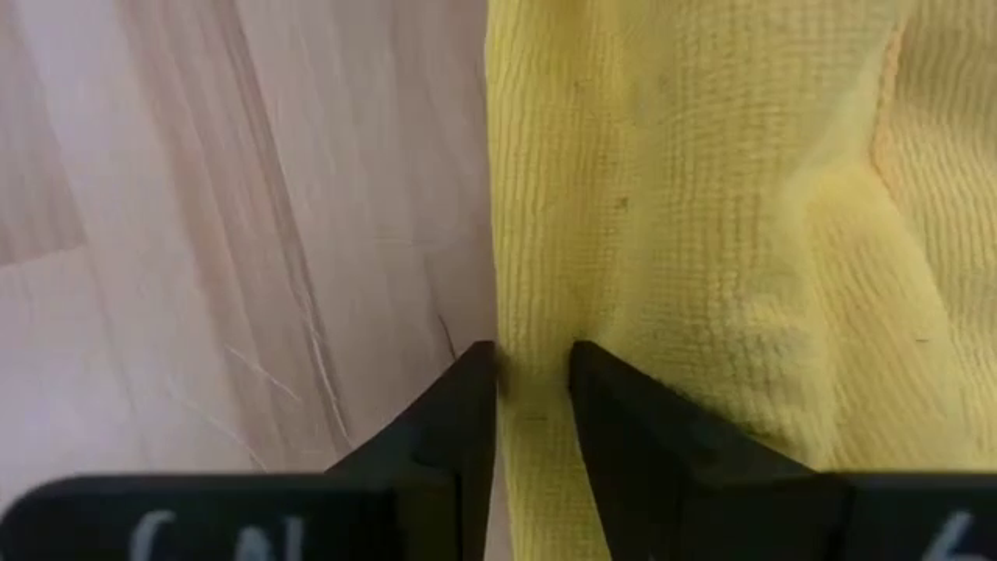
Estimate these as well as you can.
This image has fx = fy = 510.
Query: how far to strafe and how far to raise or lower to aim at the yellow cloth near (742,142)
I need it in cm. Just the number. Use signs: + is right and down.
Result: 2.8, -4.8
